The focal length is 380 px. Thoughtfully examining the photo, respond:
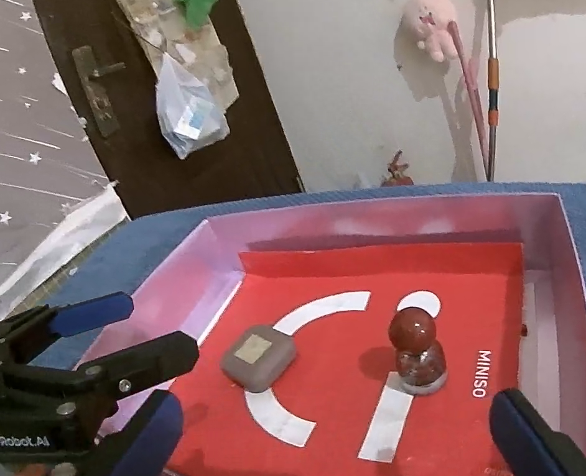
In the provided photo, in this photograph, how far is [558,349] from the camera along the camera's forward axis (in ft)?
0.610

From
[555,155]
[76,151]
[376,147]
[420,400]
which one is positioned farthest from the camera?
[376,147]

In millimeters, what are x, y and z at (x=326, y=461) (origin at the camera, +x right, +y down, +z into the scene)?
(17, 127, 191)

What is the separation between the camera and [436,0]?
93.8 cm

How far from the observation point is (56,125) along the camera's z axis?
28.09 inches

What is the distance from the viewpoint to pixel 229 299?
0.366 meters

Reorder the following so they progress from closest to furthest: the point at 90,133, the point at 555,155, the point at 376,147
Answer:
the point at 90,133 → the point at 555,155 → the point at 376,147

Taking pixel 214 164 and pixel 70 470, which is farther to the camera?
pixel 214 164

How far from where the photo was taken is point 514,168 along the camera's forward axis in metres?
1.178

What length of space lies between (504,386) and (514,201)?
126 millimetres

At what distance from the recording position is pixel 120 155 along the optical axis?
3.030 feet

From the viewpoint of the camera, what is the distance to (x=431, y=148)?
1326 mm

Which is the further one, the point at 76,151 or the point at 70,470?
the point at 76,151

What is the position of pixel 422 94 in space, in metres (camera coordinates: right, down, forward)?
(0.433, -0.514, 1.214)

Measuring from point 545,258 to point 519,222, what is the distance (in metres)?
0.038

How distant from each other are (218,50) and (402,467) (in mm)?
1286

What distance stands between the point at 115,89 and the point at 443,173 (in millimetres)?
1153

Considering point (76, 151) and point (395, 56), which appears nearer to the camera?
point (76, 151)

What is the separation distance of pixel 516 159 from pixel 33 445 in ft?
4.637

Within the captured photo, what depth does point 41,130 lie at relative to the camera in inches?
26.89

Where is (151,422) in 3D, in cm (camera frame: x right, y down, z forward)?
(-3.8, 4.6, 8.6)

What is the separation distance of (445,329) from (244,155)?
1214 millimetres

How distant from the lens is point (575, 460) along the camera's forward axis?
56 mm
